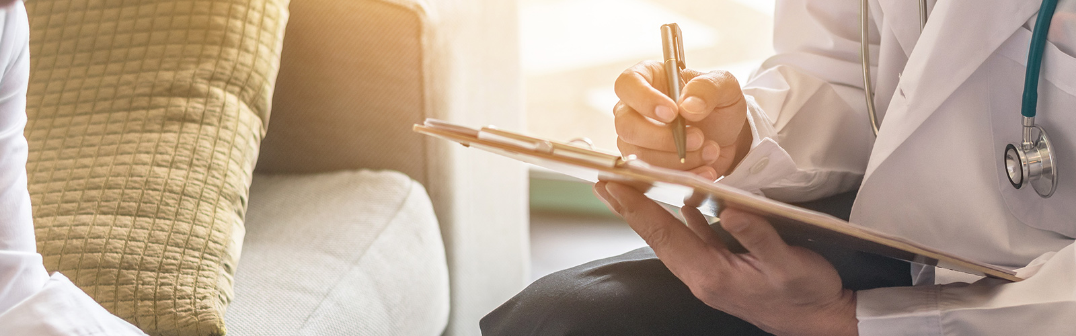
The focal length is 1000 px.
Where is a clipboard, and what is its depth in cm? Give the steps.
Pixel: (702, 196)
Endpoints: (413, 127), (1020, 278)
Size in pixels = sqrt((1020 - 413)^2 + (278 - 127)^2) = 625 px
Real size ≈ 30.2 cm
Depth = focal length * real size / size in pixels = 1000 * 30.2 / 625 = 48.3 cm
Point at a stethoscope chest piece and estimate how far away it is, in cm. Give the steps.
Pixel: (1032, 162)
Endpoints: (1025, 128), (1043, 197)
Size in pixels = sqrt((1043 - 1025)^2 + (197 - 128)^2) = 71 px
Real size ≈ 4.0 cm
Depth = focal length * real size / size in pixels = 1000 * 4.0 / 71 = 56.3 cm
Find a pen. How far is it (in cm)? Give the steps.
Pixel: (675, 80)
Endpoints: (670, 24), (681, 162)
Size in pixels = sqrt((681 - 670)^2 + (162 - 24)^2) = 138 px
Real size ≈ 8.3 cm
Depth = focal length * real size / size in pixels = 1000 * 8.3 / 138 = 60.1 cm
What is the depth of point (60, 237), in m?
0.637
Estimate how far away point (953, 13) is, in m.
0.594
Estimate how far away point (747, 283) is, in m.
0.574
